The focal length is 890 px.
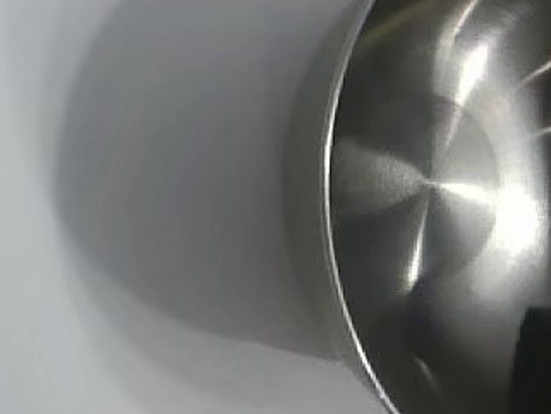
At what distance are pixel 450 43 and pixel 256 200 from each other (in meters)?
0.099

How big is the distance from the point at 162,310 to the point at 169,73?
0.093 m

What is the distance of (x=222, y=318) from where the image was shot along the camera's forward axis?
0.355 m

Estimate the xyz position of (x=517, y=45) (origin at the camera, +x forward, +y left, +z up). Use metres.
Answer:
(0.358, -0.096, 0.064)

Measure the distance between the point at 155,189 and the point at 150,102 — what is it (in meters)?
0.034

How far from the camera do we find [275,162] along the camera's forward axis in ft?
1.189

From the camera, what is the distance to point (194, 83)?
1.143ft

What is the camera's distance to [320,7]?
373 mm

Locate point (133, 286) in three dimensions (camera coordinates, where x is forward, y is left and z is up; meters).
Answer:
(0.339, 0.055, -0.030)

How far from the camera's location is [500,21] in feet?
1.149

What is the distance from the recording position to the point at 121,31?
0.335 meters

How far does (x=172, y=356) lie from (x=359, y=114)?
0.120 m

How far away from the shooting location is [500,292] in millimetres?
373

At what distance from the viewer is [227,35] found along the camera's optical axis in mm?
355

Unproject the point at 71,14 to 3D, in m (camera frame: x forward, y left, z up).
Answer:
(0.326, 0.077, 0.072)

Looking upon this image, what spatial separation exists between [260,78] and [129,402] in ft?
0.453

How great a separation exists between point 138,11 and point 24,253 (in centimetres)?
10.2

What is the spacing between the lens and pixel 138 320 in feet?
1.117
